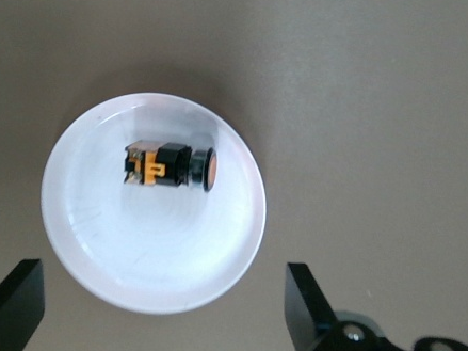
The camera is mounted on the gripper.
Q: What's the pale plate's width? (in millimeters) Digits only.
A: 186
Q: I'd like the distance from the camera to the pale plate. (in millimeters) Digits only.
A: 354
